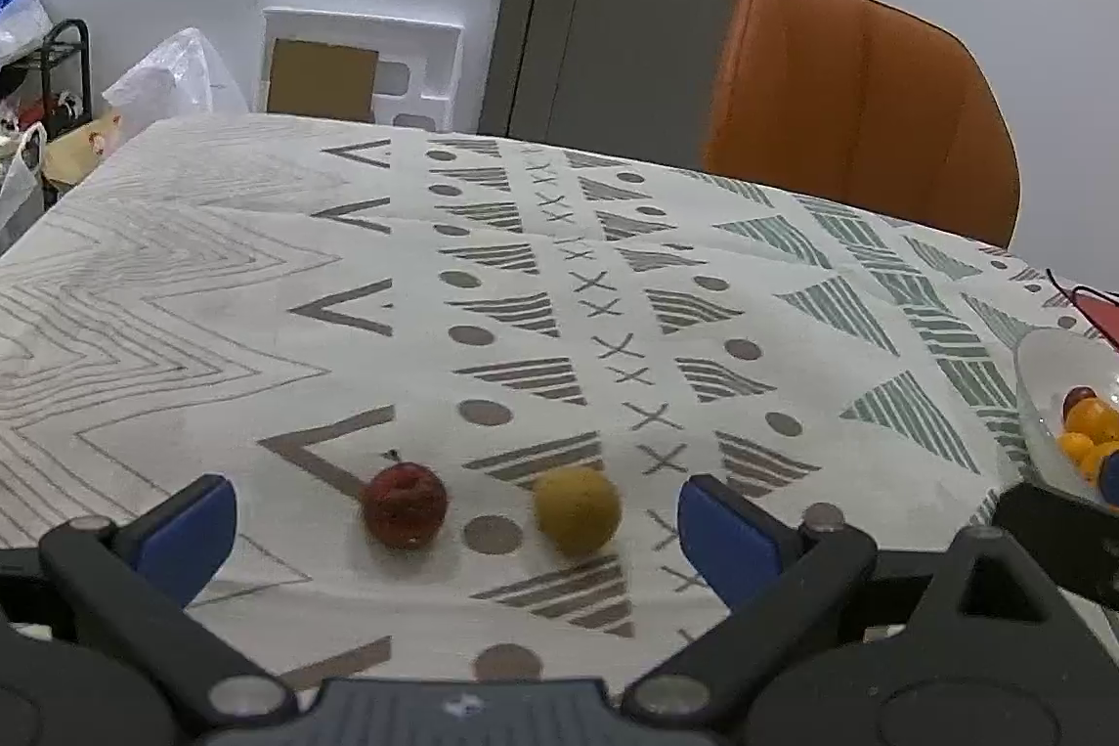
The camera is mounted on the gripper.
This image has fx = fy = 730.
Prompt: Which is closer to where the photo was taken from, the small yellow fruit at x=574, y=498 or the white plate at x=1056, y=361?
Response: the small yellow fruit

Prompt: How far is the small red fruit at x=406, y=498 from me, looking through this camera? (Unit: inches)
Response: 8 inches

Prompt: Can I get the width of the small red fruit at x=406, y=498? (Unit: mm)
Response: 26 millimeters

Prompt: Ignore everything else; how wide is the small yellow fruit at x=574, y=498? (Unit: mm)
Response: 26 millimeters

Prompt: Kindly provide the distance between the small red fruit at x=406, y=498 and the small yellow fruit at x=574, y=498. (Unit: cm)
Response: 5 centimeters

